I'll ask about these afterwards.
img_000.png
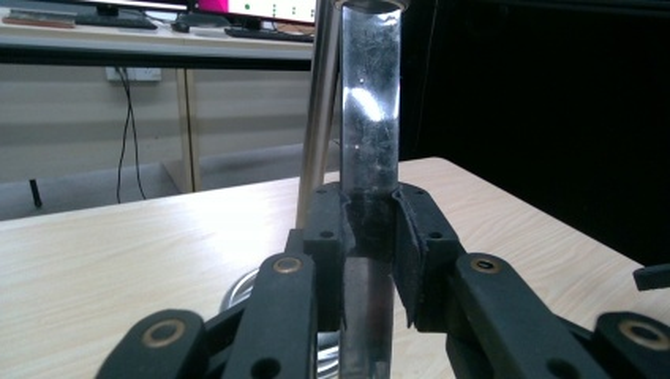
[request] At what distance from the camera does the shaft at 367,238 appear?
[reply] Approximately 9.6 cm.
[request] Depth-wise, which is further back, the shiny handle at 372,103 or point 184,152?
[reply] Farther: point 184,152
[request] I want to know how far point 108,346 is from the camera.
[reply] 28.0 cm.
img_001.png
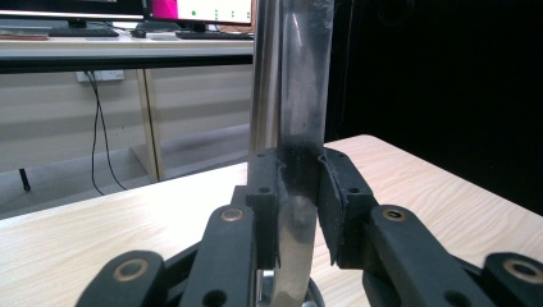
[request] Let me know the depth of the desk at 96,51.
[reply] Maybe 87.0 cm.
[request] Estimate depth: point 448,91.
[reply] Its depth is about 115.5 cm.
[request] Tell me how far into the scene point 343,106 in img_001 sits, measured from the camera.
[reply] 163.5 cm or so.
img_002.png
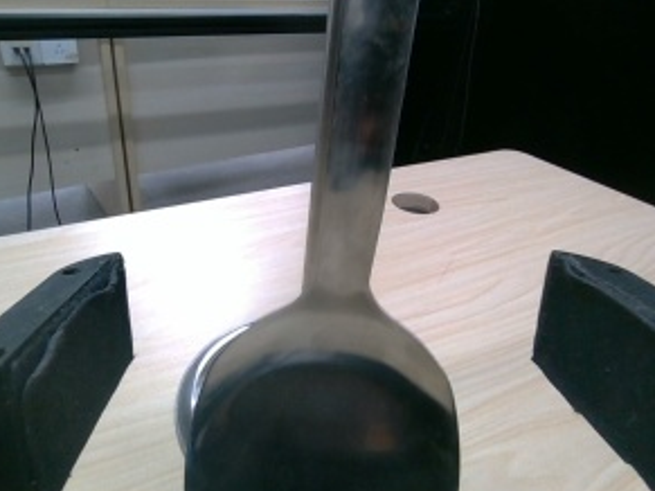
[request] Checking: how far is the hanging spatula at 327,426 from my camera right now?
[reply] 9.6 cm from the camera.
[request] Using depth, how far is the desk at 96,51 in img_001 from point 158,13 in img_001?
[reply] They're about 71.6 cm apart.
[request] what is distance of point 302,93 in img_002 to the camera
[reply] That's 165.2 cm.
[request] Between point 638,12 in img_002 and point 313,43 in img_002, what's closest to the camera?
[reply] It's point 638,12 in img_002.
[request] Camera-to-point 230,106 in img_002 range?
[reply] I'd estimate 151.0 cm.
